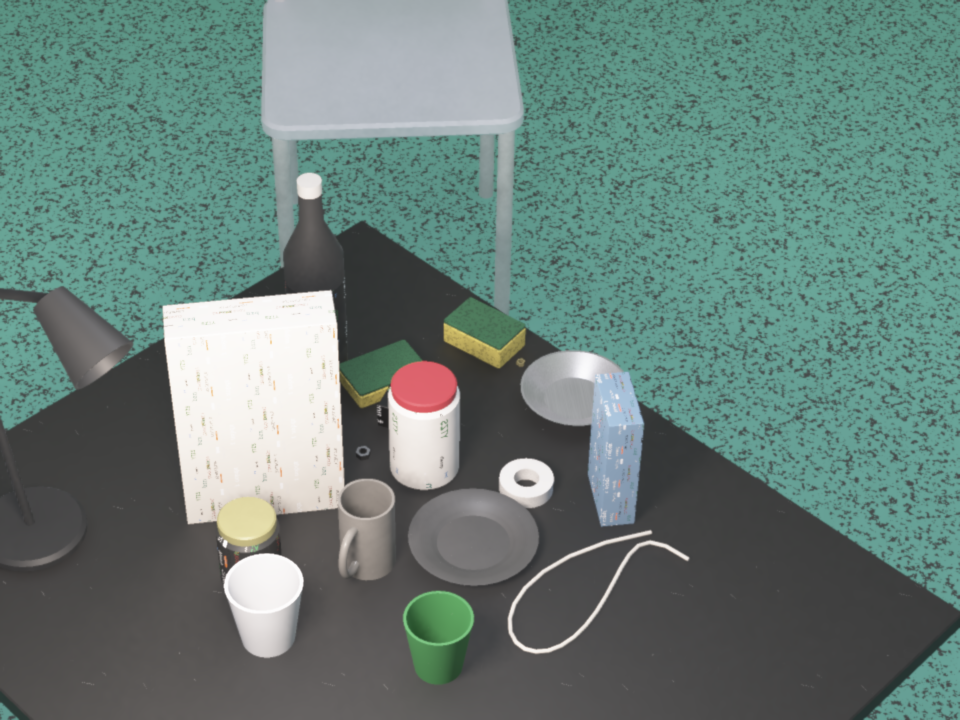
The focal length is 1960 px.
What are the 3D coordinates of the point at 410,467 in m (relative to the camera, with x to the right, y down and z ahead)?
(-0.085, 0.131, 2.394)

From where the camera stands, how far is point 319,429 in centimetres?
230.3

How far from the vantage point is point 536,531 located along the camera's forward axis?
7.721ft

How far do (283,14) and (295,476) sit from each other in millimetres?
1385

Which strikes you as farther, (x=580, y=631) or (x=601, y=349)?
(x=601, y=349)

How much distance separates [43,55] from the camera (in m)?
4.213

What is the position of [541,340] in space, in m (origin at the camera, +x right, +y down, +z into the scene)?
(0.082, -0.026, 2.630)

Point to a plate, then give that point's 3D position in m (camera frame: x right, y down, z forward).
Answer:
(473, 536), at (-0.008, 0.212, 2.361)

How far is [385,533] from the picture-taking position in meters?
2.271

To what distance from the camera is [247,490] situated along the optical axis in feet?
7.717

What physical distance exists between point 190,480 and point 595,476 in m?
0.488

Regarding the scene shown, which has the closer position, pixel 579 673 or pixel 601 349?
pixel 579 673

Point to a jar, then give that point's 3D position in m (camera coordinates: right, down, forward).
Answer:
(424, 425), at (-0.066, 0.078, 2.341)

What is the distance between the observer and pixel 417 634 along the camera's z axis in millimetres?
2209

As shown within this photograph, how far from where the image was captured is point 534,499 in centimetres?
239.4

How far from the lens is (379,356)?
2.562 m

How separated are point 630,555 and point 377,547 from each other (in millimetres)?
306

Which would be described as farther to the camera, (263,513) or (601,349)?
(601,349)

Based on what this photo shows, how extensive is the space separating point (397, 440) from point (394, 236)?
4.714 ft
